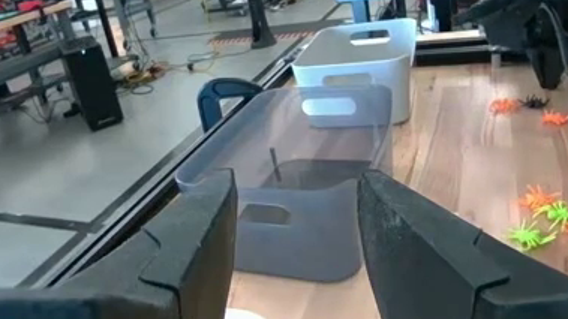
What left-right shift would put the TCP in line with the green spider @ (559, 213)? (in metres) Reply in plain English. The left/right gap between the gripper fingers and the green spider @ (559, 213) measures 0.218 m to the right.
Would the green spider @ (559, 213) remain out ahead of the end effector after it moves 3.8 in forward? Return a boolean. true
